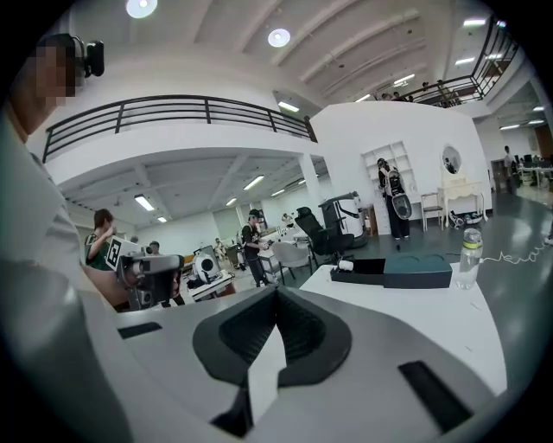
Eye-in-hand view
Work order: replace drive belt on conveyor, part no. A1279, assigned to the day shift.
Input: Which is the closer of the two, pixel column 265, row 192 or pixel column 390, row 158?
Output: The nearer one is pixel column 390, row 158.
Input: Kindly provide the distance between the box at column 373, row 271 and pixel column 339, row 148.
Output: roughly 3.54 m
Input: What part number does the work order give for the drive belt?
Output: A1279
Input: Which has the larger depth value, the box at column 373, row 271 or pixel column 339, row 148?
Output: The farther one is pixel column 339, row 148.
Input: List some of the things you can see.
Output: Bottle, tables, chairs, people, railings, ceiling lights
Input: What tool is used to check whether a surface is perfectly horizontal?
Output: A spirit level
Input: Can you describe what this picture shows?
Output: A wide-angle view of a large indoor workspace with several people, desks, chairs and equipment, with a white table and a clear bottle near the camera.
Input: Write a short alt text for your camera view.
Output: Fisheye view of people working in a large white room with a railed upper level.
